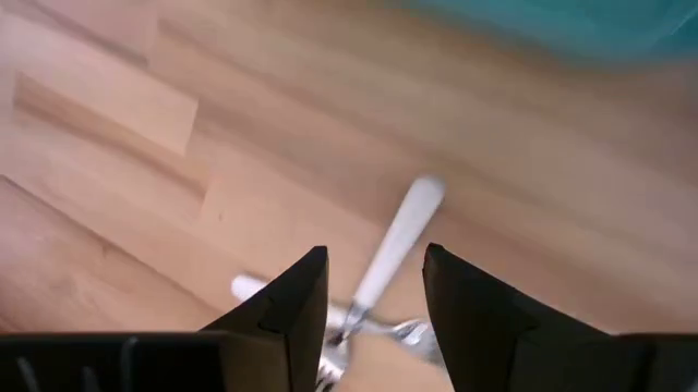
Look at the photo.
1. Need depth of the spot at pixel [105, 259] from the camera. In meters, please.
roughly 0.289 m
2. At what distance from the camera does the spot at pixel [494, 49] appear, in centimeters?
roughly 18.2 cm
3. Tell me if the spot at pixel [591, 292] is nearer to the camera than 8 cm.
nope
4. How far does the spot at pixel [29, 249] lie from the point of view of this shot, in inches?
roughly 12.5 in
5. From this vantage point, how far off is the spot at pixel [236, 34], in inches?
roughly 8.9 in
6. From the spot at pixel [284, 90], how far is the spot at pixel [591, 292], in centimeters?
roughly 20.7 cm
